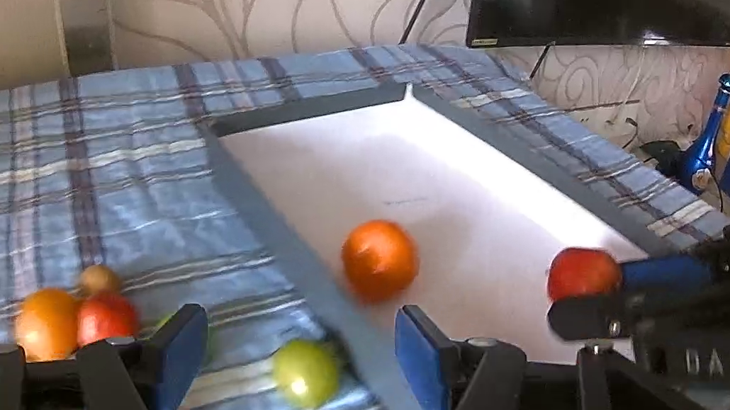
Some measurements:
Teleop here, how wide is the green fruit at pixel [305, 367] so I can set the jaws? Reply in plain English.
Edge to edge, the green fruit at pixel [305, 367] spans 1.1 inches.
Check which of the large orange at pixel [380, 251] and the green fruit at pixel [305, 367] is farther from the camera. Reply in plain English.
Ranking the large orange at pixel [380, 251] and the green fruit at pixel [305, 367] by depth, the farther comes out as the large orange.
